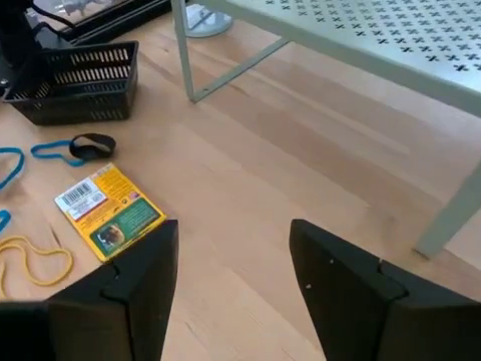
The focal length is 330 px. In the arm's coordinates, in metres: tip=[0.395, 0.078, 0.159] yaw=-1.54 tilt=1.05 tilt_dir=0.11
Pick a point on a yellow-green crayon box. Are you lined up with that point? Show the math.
Yellow-green crayon box: pixel (112, 215)
Spot straight below the gripper: (251, 348)
Error right in the image: about -0.126 m
Error up in the image: about 0.120 m
Image right, in the arm's axes = (cos(yaw), sin(yaw)) = (cos(-1.54), sin(-1.54)) = (0.031, -1.000)
Image up, in the arm's axes = (-sin(yaw), cos(yaw)) = (1.000, 0.031)
Move = error right * image right + error up * image up = -0.126 * (0.031, -1.000) + 0.120 * (1.000, 0.031) = (0.116, 0.130) m
New position = tip + move = (0.395, 0.078) + (0.116, 0.130) = (0.511, 0.208) m
Distance to move = sqrt(0.116^2 + 0.130^2) = 0.174 m
Lined up (within 0.02 m)? 0.174 >= 0.02, so no
